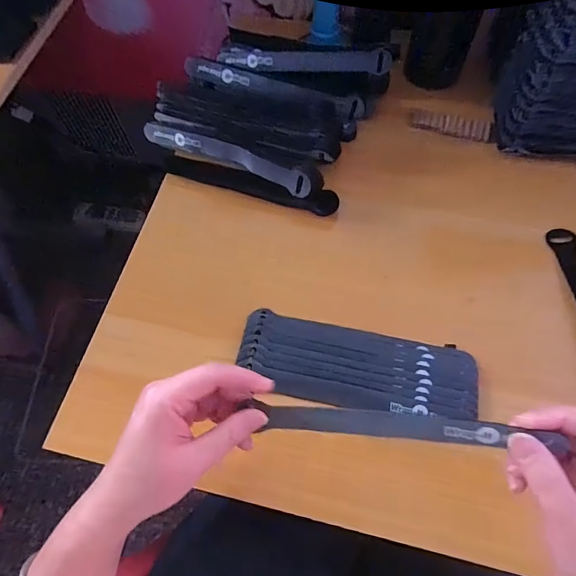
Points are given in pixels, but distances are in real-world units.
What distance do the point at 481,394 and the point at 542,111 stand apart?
302 millimetres

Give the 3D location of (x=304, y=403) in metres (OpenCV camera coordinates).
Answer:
(0.011, 0.078, 0.270)

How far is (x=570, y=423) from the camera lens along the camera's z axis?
22.3 cm

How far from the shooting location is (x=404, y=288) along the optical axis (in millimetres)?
474

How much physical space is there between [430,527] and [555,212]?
33.6 cm

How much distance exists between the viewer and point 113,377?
39.0 cm

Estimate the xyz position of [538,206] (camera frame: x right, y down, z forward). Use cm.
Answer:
(26.6, -8.7, 42.4)

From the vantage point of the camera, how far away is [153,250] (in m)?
0.419

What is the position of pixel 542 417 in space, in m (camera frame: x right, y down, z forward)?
(0.145, 0.073, 0.227)

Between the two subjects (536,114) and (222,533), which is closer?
(222,533)

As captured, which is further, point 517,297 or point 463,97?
point 463,97

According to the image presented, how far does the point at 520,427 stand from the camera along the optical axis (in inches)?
9.08

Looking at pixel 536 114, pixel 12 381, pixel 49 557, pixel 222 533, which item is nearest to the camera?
pixel 49 557

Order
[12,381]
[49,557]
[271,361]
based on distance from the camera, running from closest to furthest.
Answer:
[49,557] < [271,361] < [12,381]

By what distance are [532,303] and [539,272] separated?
0.031 m

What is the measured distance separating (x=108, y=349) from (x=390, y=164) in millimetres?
380

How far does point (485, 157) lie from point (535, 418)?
340mm

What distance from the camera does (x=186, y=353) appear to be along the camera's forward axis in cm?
44.8

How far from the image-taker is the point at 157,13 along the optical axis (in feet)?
2.204

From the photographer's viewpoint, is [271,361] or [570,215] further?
[570,215]

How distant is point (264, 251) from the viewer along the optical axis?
0.485 metres

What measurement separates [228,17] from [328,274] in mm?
475

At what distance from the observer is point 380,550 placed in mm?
384
